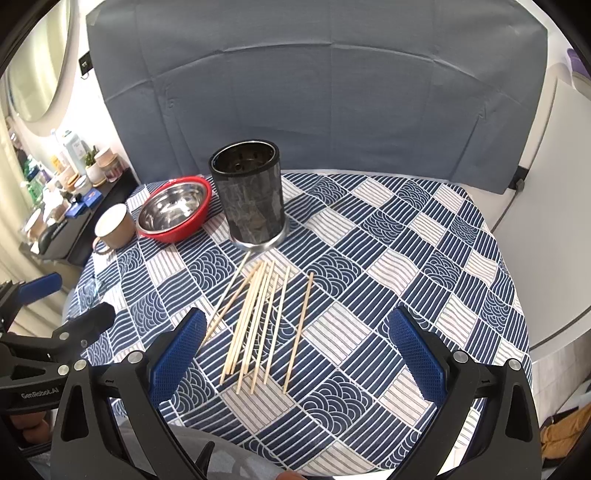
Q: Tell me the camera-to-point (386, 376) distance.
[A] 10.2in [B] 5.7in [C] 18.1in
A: [A] 10.2in
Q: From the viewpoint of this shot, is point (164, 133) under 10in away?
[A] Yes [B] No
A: [B] No
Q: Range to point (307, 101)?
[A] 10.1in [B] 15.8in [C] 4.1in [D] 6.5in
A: [B] 15.8in
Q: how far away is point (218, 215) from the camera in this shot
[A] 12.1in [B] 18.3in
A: [B] 18.3in
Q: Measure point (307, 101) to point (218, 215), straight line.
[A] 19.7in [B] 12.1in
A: [B] 12.1in
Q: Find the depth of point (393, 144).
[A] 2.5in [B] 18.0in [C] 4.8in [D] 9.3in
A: [B] 18.0in
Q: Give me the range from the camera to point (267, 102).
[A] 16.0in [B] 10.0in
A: [A] 16.0in
